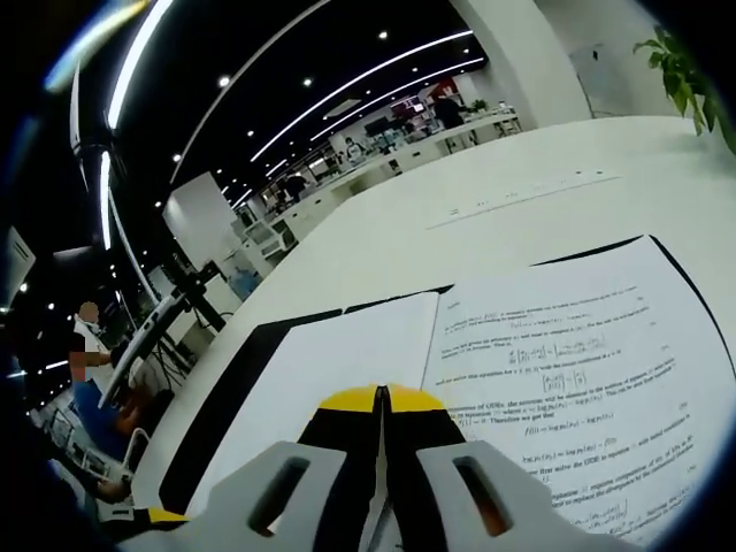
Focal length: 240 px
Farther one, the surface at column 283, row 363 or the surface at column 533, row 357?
the surface at column 283, row 363
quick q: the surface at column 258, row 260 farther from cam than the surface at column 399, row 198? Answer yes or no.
yes
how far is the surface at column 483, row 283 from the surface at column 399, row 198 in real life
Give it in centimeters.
42.2 cm
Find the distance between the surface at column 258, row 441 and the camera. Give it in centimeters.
14.5 cm
